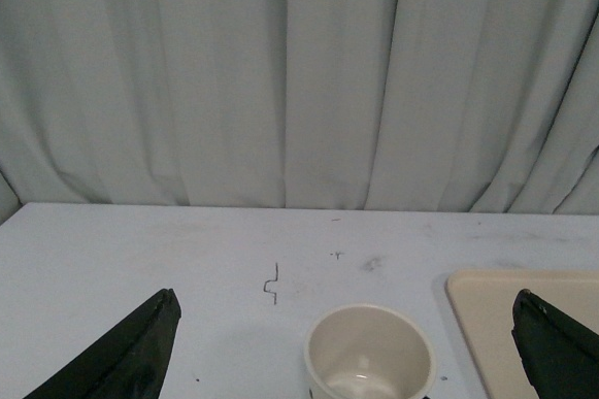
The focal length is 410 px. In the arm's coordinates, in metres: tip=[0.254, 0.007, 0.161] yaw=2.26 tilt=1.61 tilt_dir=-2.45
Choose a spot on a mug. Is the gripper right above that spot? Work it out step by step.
Mug: pixel (367, 378)
Where the gripper would land: below the image
Gap right in the image ≈ 0.063 m
Gap up in the image ≈ 0.180 m
Image right, in the arm's axes = (cos(yaw), sin(yaw)) = (cos(2.26), sin(2.26)) = (-0.636, 0.772)
Image up, in the arm's axes = (-sin(yaw), cos(yaw)) = (-0.772, -0.636)
Move = gap right × image right + gap up × image up = 0.063 × (-0.636, 0.772) + 0.180 × (-0.772, -0.636) = (-0.179, -0.066) m
Target = tip + move = (0.254, 0.007) + (-0.179, -0.066) = (0.075, -0.059) m
Distance to move = √((-0.179)² + (-0.066)²) = 0.191 m
Lined up (within 0.02 m)? 0.191 ≥ 0.02, so no
